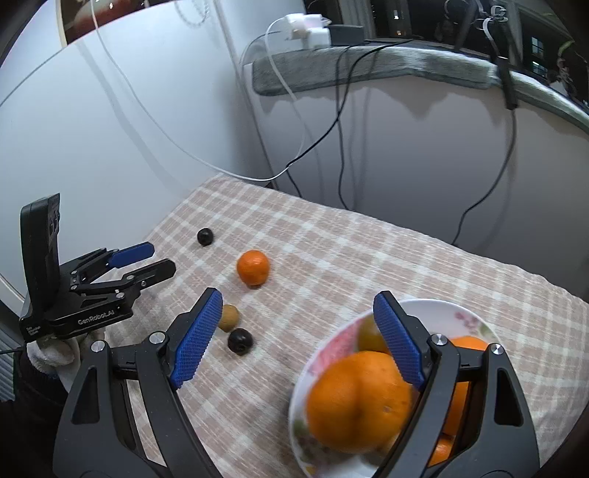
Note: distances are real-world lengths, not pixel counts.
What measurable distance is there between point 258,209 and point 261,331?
183mm

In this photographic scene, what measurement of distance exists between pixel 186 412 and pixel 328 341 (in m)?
0.16

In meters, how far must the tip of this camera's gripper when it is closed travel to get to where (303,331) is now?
0.09

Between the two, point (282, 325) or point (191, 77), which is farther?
point (191, 77)

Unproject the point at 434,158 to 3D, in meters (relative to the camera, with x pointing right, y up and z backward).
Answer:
(0.222, 0.119, -0.301)

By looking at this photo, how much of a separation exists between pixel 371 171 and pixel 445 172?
0.14 m

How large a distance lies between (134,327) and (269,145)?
471mm

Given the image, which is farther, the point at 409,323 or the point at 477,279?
the point at 477,279

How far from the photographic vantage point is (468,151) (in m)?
0.25

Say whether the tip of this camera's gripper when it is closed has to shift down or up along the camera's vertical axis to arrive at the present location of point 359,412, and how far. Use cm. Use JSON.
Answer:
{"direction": "down", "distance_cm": 6.0}

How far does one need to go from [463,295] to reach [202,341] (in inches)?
9.09

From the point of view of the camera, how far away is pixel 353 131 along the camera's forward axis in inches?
14.36

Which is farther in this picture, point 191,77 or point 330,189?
point 330,189

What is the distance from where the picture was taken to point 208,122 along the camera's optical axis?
1.292ft

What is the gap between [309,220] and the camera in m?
0.29

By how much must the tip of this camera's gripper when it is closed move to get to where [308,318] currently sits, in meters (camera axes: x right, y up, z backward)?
(0.010, -0.046, -0.077)

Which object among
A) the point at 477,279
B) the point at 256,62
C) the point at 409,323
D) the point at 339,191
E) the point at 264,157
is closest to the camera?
the point at 409,323

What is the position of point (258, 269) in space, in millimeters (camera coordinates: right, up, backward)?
(-38, -38, -228)

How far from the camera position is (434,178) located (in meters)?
0.33

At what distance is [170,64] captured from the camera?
272 millimetres

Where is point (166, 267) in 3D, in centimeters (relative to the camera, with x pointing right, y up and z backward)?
(-11.9, -3.2, -18.2)

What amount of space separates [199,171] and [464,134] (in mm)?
477

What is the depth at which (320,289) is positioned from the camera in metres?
0.23

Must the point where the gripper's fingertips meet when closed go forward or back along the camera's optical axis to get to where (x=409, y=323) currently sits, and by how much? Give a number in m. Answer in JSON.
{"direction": "back", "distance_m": 0.049}

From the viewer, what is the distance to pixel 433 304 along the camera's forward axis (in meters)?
0.15

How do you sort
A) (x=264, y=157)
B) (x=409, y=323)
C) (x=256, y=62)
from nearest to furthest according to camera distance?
(x=409, y=323)
(x=256, y=62)
(x=264, y=157)

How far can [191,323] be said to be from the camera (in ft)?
0.26
